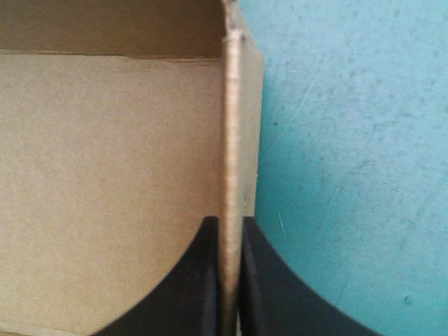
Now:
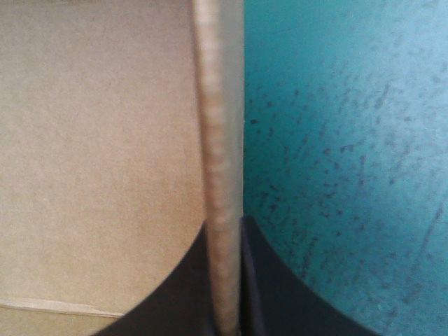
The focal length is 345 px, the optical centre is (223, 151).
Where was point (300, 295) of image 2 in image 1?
on the gripper
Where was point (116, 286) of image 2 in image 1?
out of view
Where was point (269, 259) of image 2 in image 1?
on the gripper
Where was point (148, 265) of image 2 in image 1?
out of view
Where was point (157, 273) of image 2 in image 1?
out of view
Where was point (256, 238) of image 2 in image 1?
on the gripper
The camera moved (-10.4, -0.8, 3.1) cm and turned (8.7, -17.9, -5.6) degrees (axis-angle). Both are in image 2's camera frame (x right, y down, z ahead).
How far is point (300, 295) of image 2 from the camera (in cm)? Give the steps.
Match in image 1: it moves with the camera, so can't triangulate
Estimated depth ≈ 7.3 cm
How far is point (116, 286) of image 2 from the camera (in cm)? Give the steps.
Match in image 1: out of view, so can't triangulate
Estimated depth ≈ 19.6 cm
